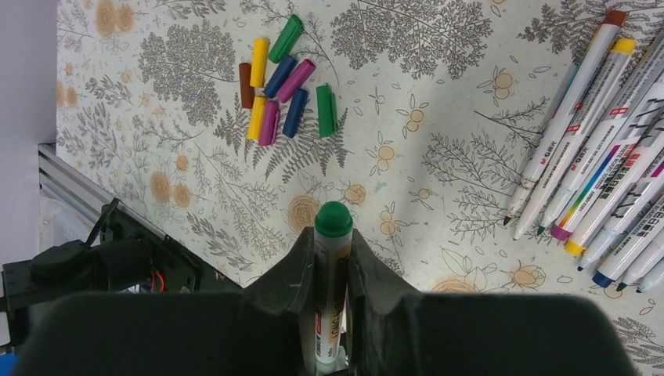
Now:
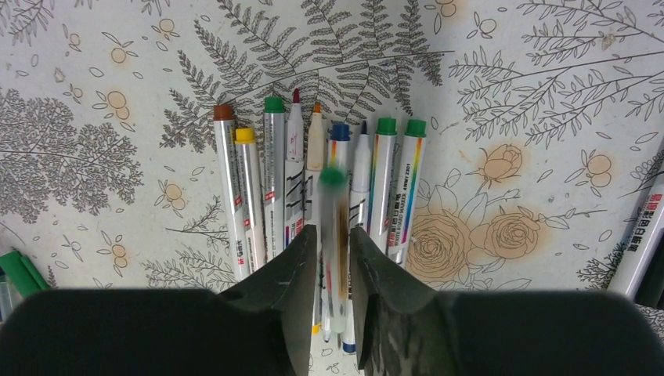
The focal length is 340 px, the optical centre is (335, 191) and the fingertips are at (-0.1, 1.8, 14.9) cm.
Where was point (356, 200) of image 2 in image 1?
out of view
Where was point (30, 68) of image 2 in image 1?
out of view
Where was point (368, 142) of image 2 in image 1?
out of view
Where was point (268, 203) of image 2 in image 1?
[611, 118]
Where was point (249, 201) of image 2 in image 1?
[591, 109]
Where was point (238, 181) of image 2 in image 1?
[590, 87]
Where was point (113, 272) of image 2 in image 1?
[400, 132]
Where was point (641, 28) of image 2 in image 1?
out of view
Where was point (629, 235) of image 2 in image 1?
out of view
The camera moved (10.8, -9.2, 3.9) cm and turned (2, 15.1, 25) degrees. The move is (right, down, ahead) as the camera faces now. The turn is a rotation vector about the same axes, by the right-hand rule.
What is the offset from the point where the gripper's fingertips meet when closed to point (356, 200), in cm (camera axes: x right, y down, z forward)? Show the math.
Same point in image 1: out of view, so can't triangulate
Estimated depth ≈ 17.7 cm
Right of the camera = (x - centre x) * depth / focal length = (356 - 335) * 17.7 / 340 = 1.1 cm
Down from the camera = (y - centre y) * depth / focal length = (200 - 191) * 17.7 / 340 = 0.5 cm
Offset = (right, down, depth) - fingertips = (1.1, 0.5, 17.7) - (-0.1, 1.8, 14.9) = (1.2, -1.3, 2.8) cm
Between the fingers? no
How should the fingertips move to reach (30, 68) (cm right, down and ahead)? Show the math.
Same point in image 1: out of view, so can't triangulate
Estimated depth ≈ 19.3 cm
Right of the camera ≈ -17.6 cm
Down from the camera ≈ -7.1 cm
Offset = (right, down, depth) - fingertips = (-17.6, -7.1, 19.3) - (-0.1, 1.8, 14.9) = (-17.5, -8.9, 4.4) cm
Between the fingers? no
